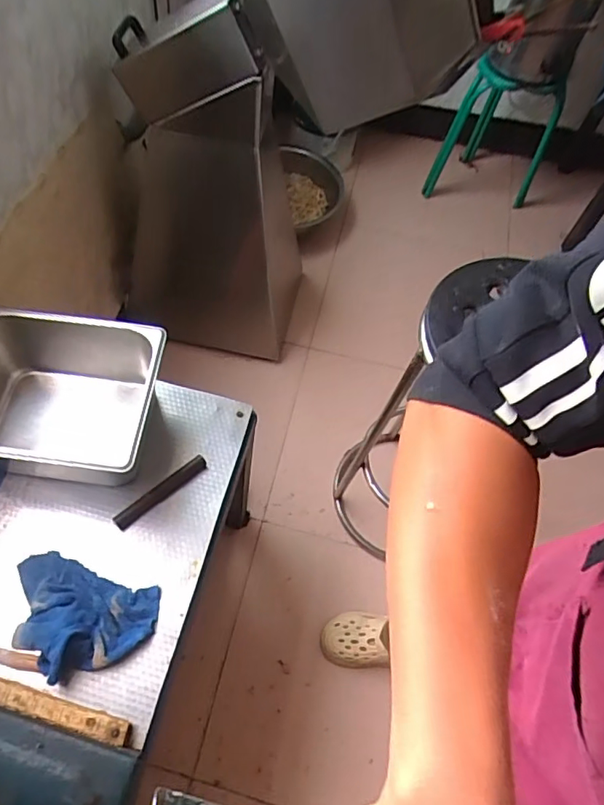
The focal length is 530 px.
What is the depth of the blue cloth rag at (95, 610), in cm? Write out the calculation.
Edge pixels: (16, 628), (156, 627)
Physical size ≈ 20.5 cm
Size in pixels = √((156 - 16)² + (628 - 627)²) = 140 px
Distance from the camera = focal length · physical size / size in pixels = 530 · 20.5 / 140 = 77.6 cm
